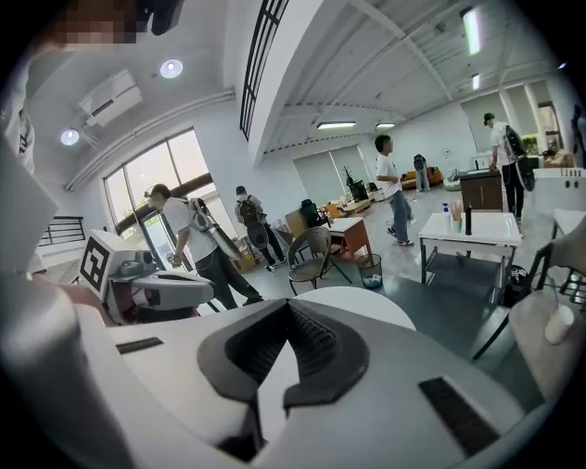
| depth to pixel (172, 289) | 0.13 metres. |
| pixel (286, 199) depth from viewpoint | 4.08 metres. |
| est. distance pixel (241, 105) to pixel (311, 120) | 1.76 metres. |
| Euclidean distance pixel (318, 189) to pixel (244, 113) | 3.14 metres. |
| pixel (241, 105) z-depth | 2.52 metres. |
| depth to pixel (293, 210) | 4.18 metres. |
